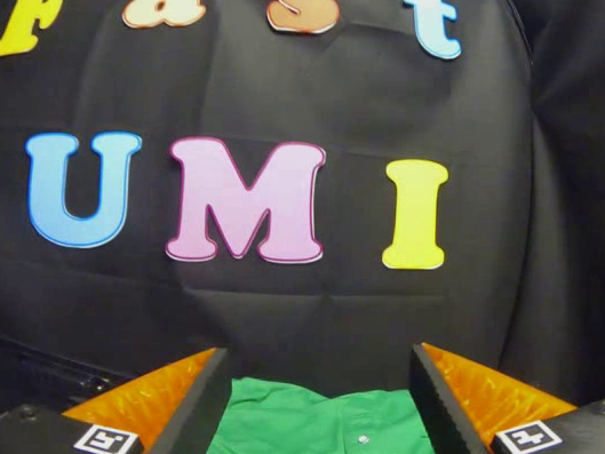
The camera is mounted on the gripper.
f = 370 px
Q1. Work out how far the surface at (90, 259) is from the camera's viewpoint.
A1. 30.8 inches

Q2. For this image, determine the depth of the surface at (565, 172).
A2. 28.9 inches

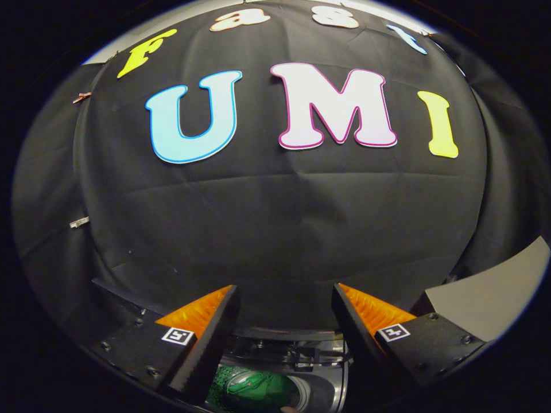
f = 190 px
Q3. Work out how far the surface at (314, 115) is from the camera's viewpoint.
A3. 17.0 inches

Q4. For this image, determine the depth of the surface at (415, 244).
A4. 20.3 inches

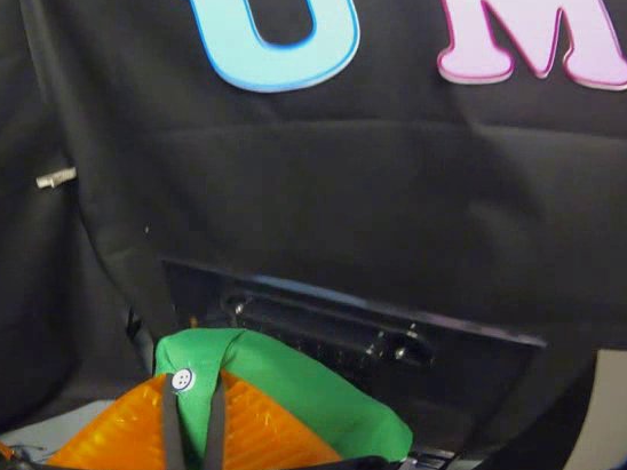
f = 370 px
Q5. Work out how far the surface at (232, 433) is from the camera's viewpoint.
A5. 3.7 inches

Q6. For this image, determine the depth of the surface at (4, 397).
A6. 28.5 inches

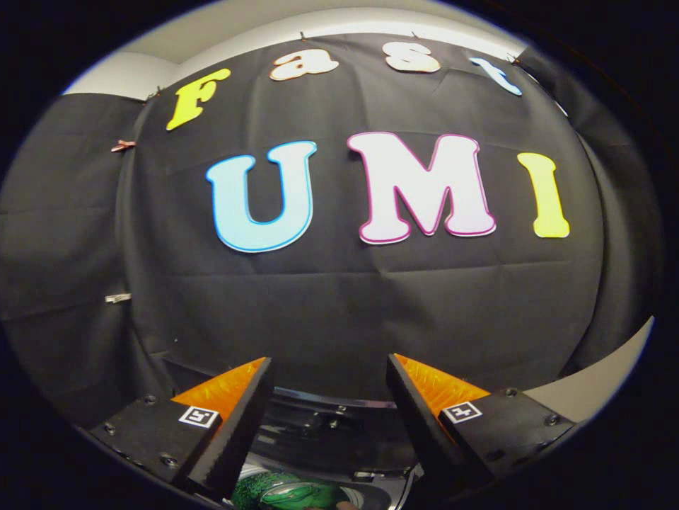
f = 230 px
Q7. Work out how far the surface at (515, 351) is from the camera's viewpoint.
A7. 18.3 inches

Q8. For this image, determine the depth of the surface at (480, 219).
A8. 19.1 inches

